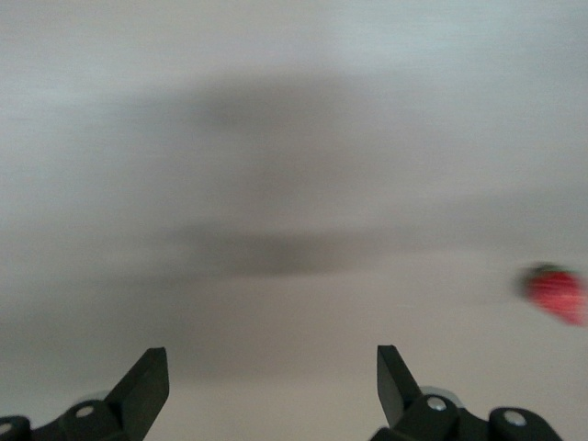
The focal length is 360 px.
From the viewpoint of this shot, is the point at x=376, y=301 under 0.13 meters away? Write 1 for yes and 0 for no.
0
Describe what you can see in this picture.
A single strawberry lies at the right on a smooth, pale surface with blurry shadows and reflections, while two gripper fingers reach in from the bottom edge.
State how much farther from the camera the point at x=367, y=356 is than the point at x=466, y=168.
0.074 meters
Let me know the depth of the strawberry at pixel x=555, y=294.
0.233 meters
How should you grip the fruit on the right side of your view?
Gently, without squeezing hard
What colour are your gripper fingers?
My gripper fingers are black.
